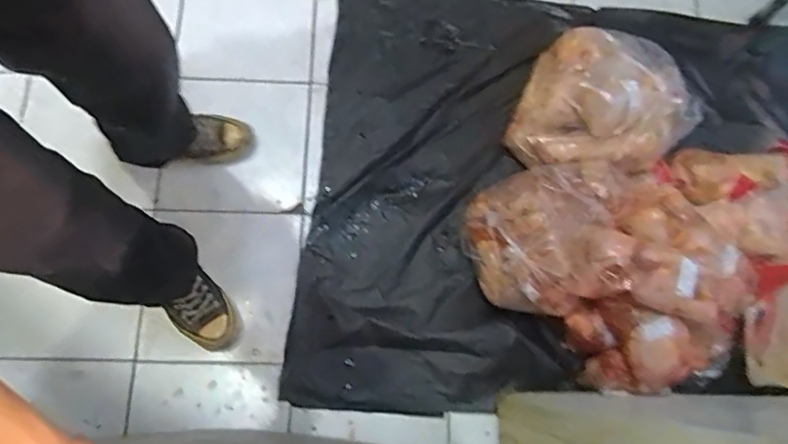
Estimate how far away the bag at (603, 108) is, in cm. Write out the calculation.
Opposite edges: (512, 117), (702, 115)
Real span ~ 38.5 cm
Span in pixels = sqrt((702 - 512)**2 + (117 - 115)**2) = 190 px
Focal length ~ 550 px
Depth = focal length * real span / span in pixels = 550 * 38.5 / 190 = 111.4 cm
